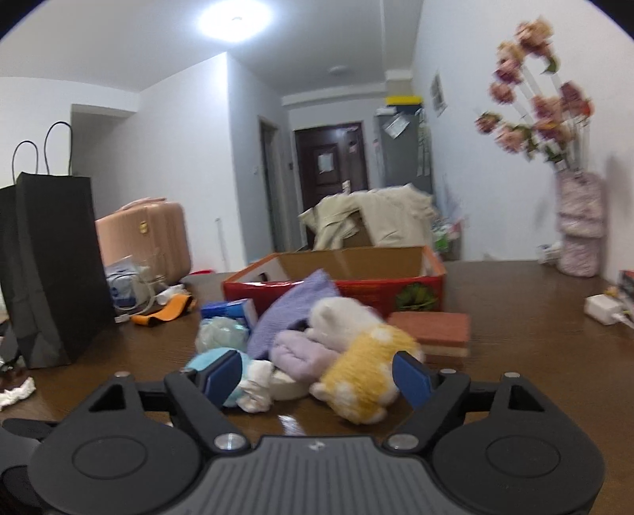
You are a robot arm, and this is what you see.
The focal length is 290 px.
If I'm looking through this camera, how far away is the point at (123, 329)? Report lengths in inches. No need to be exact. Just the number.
19
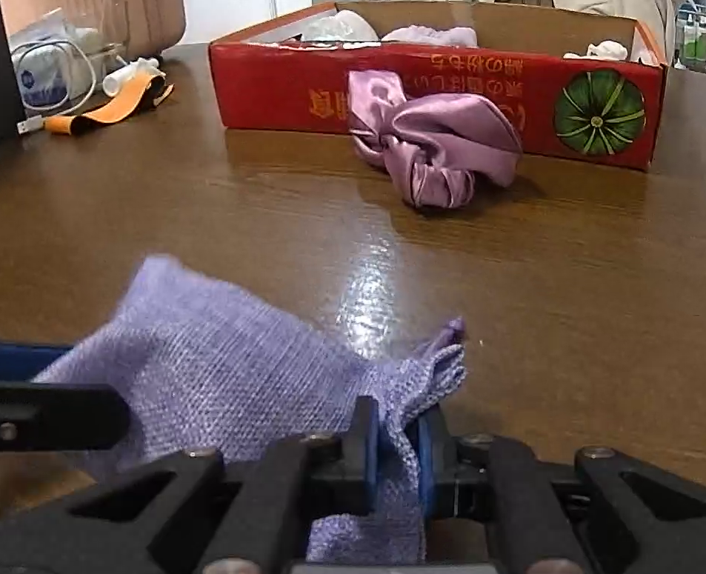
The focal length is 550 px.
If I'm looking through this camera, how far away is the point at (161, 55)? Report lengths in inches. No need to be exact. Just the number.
30
